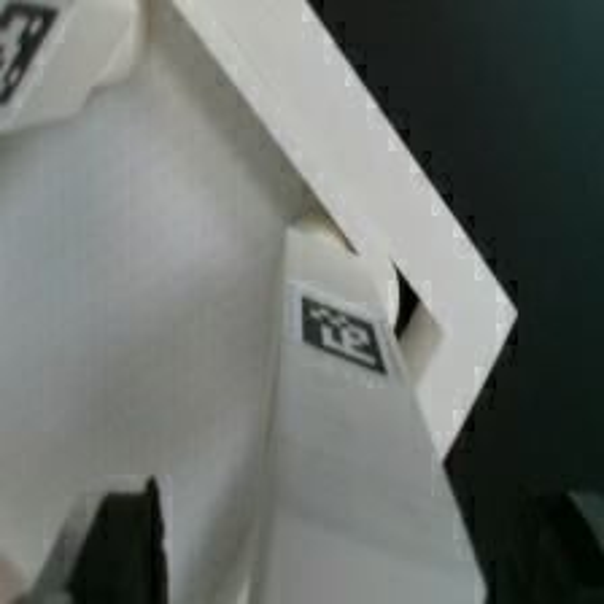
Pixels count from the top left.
The distance between the lens and the surface at (324,457) is 3in.
A string stretched from the surface at (386,548) to the surface at (208,235) would measure 5in.
From the lens, the surface at (303,330) is about 4in away.
The picture puts the surface at (182,195) at a depth of 7in.
In this image, the depth of the surface at (451,241) is roughly 6in.
